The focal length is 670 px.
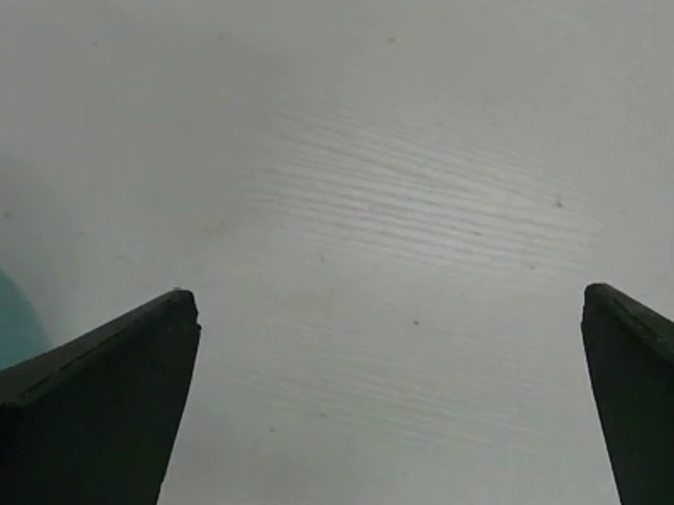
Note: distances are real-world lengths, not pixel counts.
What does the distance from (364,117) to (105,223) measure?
13.5 centimetres

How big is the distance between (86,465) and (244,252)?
0.748 ft

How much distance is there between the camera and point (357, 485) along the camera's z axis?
0.325 meters

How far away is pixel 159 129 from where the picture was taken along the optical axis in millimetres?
333

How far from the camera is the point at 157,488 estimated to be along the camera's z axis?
0.439 ft

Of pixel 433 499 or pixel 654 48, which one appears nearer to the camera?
pixel 433 499

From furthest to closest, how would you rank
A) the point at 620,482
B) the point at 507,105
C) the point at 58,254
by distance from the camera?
the point at 507,105 > the point at 58,254 > the point at 620,482

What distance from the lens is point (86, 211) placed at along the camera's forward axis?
1.072 ft

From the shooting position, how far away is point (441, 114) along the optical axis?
34.4 centimetres

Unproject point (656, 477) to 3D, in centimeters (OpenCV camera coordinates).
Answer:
(5.0, 3.5, 10.1)

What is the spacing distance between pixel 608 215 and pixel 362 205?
13.4 centimetres

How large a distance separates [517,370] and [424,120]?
5.40 inches

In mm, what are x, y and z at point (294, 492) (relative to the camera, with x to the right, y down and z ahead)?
(-19, 112, 323)

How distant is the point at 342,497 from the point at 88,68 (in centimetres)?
23.9

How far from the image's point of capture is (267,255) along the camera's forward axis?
0.331 m

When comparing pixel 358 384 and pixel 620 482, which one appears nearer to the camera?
pixel 620 482

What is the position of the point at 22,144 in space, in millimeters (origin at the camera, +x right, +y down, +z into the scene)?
(-147, -51, 327)

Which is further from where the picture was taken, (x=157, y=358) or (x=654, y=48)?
(x=654, y=48)

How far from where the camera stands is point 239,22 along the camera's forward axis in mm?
340

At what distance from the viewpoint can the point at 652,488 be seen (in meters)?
0.103

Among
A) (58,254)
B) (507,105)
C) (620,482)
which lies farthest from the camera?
(507,105)

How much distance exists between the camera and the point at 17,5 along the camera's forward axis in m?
0.333
